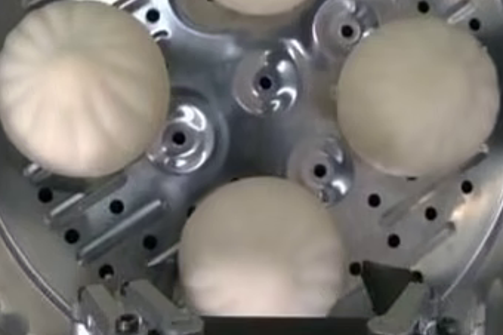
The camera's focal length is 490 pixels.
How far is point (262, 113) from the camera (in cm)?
24.2
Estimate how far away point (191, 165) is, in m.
0.24
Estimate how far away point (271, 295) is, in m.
0.23
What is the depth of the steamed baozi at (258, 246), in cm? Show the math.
True size ≈ 7.8 cm
Opposite edges: (182, 246), (343, 246)
Size in pixels = 343 - 182 = 161 px
Distance = focal length × true size / size in pixels = 490 × 7.8 / 161 = 23.7 cm
